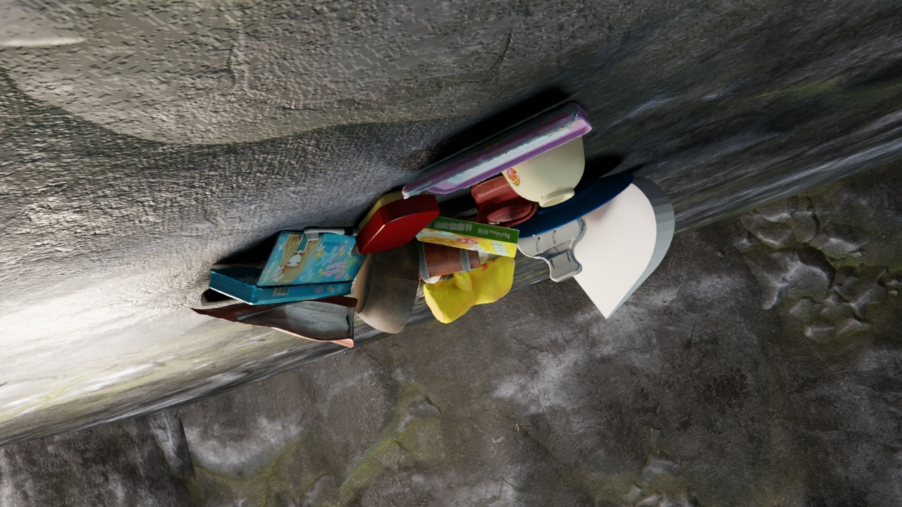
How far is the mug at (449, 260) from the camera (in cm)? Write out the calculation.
Opposite edges: (418, 262), (480, 262)
Actual size ~ 11.0 cm
Size in pixels = 480 - 418 = 62 px
Focal length ~ 650 px
Distance = focal length * actual size / size in pixels = 650 * 11.0 / 62 = 115.3 cm
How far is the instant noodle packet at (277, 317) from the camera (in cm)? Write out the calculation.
Opposite edges: (192, 309), (353, 318)
Actual size ~ 25.9 cm
Size in pixels = sqrt((353 - 192)**2 + (318 - 309)**2) = 161 px
Distance = focal length * actual size / size in pixels = 650 * 25.9 / 161 = 104.6 cm
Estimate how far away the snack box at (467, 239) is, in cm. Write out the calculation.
Opposite edges: (420, 230), (517, 247)
Actual size ~ 15.5 cm
Size in pixels = sqrt((517 - 420)**2 + (247 - 230)**2) = 98 px
Distance = focal length * actual size / size in pixels = 650 * 15.5 / 98 = 102.8 cm
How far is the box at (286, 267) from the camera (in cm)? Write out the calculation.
Opposite edges: (209, 275), (364, 258)
Actual size ~ 23.6 cm
Size in pixels = sqrt((364 - 209)**2 + (275 - 258)**2) = 156 px
Distance = focal length * actual size / size in pixels = 650 * 23.6 / 156 = 98.3 cm
